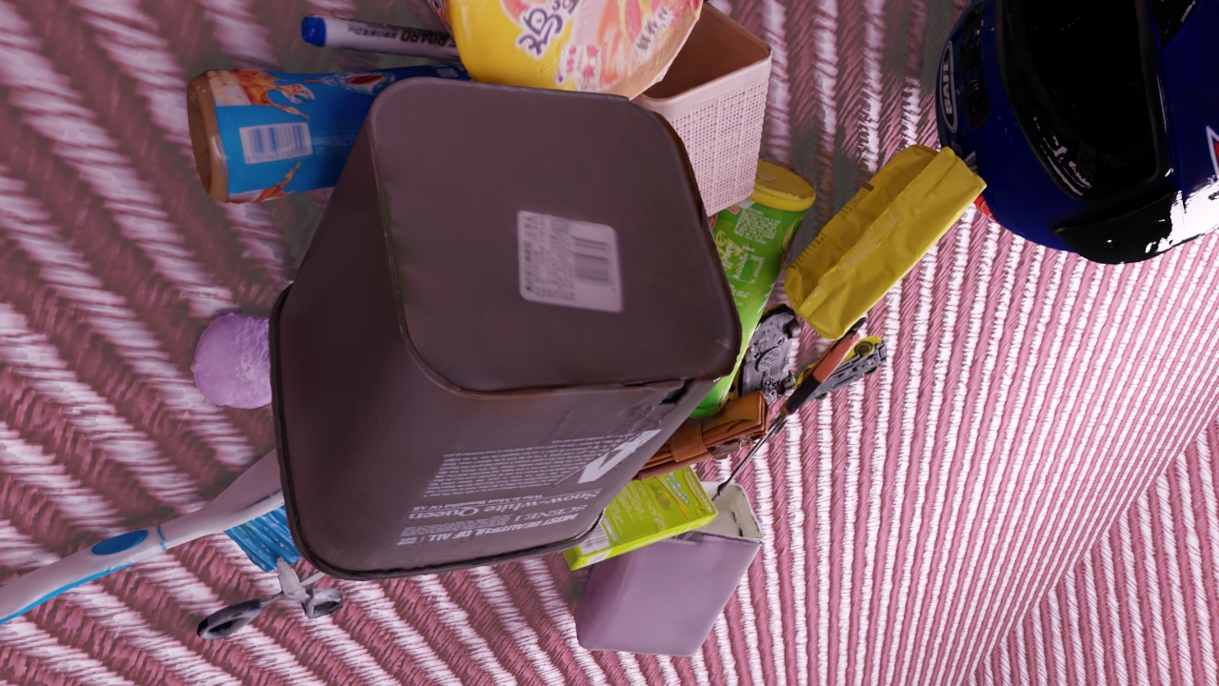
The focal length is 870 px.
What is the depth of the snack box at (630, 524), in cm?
81.5
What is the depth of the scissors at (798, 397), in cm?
81.4
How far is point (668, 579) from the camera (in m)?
0.871
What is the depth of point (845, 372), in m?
0.909
